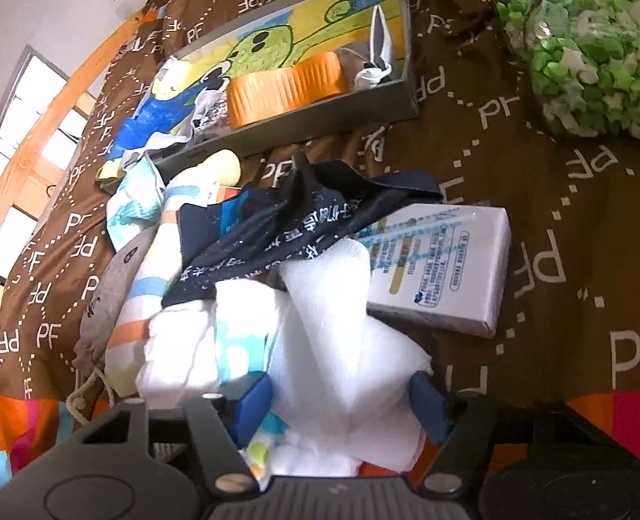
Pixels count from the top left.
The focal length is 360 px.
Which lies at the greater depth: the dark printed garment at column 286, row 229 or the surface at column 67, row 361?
the surface at column 67, row 361

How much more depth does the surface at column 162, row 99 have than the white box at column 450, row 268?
29.2 cm

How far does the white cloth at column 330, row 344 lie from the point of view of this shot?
14.3 cm

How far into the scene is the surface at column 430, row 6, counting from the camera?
26.7 cm

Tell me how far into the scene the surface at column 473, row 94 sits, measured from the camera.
20.4 cm

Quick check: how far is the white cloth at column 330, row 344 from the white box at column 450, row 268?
5.9 cm

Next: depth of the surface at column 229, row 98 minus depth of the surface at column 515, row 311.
11.0 cm

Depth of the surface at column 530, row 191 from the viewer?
15.5 cm

